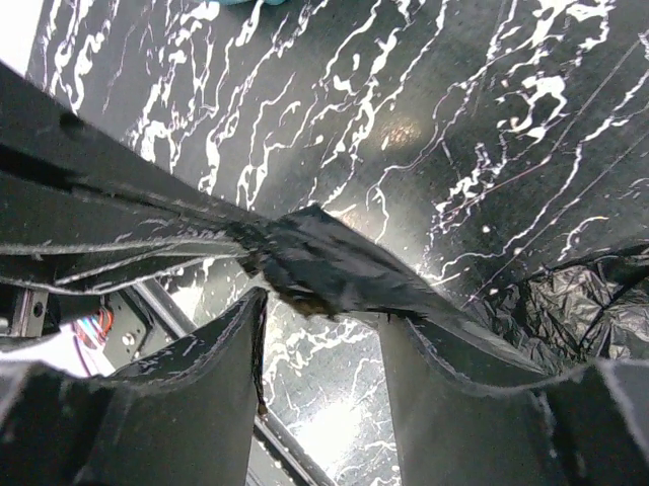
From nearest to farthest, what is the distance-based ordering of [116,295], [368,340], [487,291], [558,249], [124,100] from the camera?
[558,249]
[487,291]
[368,340]
[124,100]
[116,295]

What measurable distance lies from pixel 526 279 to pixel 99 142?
278 millimetres

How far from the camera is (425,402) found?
0.269 feet

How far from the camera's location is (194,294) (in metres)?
0.446

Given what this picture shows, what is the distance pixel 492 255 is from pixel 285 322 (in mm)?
204

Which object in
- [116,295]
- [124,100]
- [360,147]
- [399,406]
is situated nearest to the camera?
[399,406]

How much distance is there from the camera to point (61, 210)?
0.104 m

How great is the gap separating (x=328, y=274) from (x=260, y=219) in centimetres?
4.1

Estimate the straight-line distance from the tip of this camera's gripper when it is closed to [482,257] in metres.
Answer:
0.191

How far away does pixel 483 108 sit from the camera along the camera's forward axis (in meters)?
0.281

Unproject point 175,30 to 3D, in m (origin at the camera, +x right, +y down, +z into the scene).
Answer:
(-0.153, -0.217, 0.393)

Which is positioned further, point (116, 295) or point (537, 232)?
point (116, 295)

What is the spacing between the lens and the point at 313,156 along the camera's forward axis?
13.72 inches

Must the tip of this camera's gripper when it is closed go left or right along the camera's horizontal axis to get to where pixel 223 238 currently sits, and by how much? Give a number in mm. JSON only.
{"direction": "left", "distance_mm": 36}

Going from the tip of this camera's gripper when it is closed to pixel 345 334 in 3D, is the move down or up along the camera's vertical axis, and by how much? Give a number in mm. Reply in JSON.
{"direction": "down", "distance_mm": 61}

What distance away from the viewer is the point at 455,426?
63mm

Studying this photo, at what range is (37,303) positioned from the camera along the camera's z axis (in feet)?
0.489

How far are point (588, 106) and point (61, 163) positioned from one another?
0.950 feet

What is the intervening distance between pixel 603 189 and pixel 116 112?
0.482 metres

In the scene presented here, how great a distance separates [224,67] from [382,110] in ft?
0.546

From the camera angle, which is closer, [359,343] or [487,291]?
[487,291]

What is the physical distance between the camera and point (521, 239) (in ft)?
0.933

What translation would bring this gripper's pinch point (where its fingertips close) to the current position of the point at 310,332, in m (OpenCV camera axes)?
(-0.015, 0.063, 0.233)

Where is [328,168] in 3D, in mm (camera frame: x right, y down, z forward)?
(0, -68, 344)

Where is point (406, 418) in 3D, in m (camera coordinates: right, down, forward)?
(0.020, 0.044, 0.102)

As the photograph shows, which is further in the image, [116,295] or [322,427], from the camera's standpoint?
[116,295]

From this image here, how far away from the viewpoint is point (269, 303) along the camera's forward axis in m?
0.399
